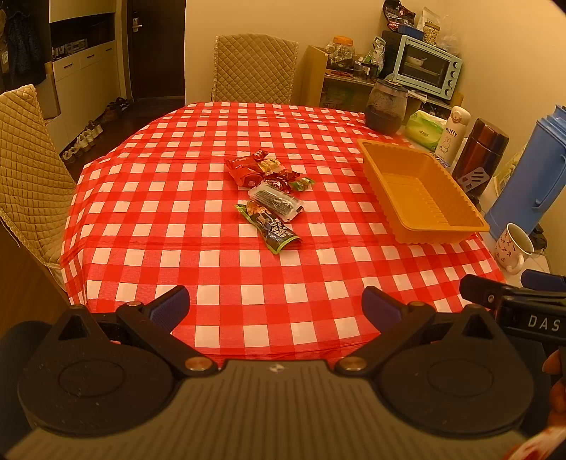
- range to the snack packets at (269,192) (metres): 0.435
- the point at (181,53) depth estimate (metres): 2.447
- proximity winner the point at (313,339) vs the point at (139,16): point at (313,339)
